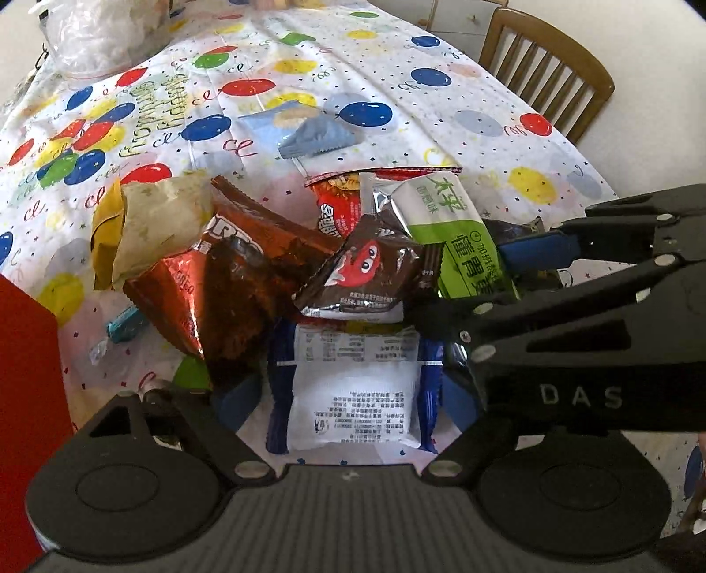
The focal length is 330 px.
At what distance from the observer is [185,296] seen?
129 mm

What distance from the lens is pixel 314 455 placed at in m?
0.14

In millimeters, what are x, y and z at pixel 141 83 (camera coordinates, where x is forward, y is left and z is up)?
(274, 248, 251)

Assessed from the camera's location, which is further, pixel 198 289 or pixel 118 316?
pixel 118 316

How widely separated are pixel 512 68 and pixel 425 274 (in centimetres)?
105.3

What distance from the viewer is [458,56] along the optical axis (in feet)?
1.12

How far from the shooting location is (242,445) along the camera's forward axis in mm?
68

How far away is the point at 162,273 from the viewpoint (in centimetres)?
13.3

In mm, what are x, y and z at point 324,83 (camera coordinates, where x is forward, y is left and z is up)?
(275, 24, 206)

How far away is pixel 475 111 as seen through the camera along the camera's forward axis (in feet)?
0.93

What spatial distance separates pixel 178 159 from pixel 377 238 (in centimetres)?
18.2

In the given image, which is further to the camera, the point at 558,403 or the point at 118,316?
the point at 118,316

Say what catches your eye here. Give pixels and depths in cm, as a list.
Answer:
- white packet [353, 396]: 13.8 cm

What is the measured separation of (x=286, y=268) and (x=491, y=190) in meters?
0.18

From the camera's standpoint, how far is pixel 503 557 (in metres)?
0.03

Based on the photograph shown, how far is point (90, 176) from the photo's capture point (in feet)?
0.68

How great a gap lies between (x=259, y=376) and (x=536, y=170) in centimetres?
28.0

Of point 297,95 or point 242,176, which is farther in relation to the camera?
point 297,95
